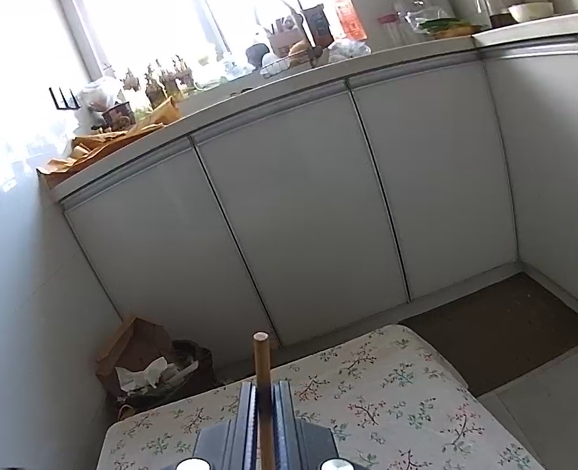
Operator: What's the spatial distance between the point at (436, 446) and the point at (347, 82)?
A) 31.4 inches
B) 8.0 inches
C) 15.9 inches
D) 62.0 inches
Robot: A
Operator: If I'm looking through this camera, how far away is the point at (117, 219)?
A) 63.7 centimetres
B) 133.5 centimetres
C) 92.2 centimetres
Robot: C
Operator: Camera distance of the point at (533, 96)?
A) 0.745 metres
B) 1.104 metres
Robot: A
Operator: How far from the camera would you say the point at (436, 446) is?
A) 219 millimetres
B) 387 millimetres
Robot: B
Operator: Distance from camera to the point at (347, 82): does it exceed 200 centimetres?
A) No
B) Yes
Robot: A
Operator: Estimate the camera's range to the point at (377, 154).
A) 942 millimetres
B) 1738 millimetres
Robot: A
